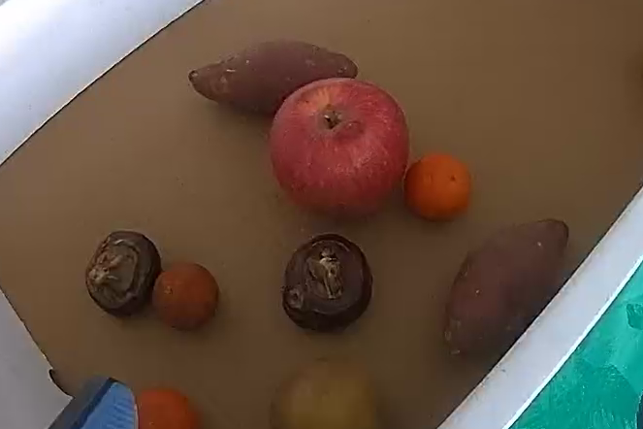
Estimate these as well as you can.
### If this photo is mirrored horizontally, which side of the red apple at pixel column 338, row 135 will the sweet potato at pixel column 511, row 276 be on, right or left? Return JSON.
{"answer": "left"}

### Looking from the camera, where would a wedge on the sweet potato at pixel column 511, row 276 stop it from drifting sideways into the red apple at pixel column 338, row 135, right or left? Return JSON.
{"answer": "left"}

